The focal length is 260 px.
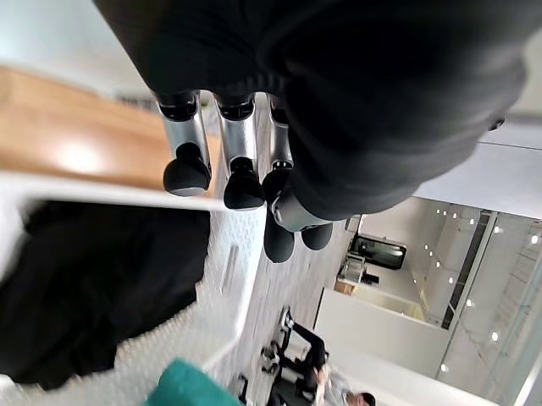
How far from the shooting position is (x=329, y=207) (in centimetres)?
8.1

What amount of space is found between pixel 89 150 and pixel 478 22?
0.46 m

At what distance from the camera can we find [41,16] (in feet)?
0.81

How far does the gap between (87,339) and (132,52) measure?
1.132ft

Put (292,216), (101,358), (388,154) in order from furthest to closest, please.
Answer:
(101,358) > (292,216) > (388,154)

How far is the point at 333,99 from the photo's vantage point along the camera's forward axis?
0.06 metres

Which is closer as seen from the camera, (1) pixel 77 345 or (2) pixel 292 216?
(2) pixel 292 216

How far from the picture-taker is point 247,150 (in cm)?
14.7

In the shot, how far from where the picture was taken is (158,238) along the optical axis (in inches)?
14.35

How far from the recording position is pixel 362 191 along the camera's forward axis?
0.07 meters

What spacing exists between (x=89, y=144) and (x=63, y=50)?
0.404 feet

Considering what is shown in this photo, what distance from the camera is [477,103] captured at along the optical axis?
49 mm

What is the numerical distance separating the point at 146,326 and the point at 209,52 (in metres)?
0.40

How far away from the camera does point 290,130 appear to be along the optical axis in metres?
0.07

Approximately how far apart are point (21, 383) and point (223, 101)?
365mm

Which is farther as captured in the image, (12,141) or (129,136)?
(129,136)

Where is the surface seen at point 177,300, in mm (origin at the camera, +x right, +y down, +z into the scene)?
(-154, 128, 413)

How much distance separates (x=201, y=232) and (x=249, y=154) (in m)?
0.30

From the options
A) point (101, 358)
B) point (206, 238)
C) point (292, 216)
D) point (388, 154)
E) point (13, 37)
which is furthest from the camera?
point (206, 238)

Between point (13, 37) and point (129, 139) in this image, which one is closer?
point (13, 37)

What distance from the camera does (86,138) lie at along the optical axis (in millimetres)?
375

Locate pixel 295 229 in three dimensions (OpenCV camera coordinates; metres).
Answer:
(0.008, 0.005, 0.109)

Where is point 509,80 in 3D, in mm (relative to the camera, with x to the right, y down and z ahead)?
(42, -25, 48)
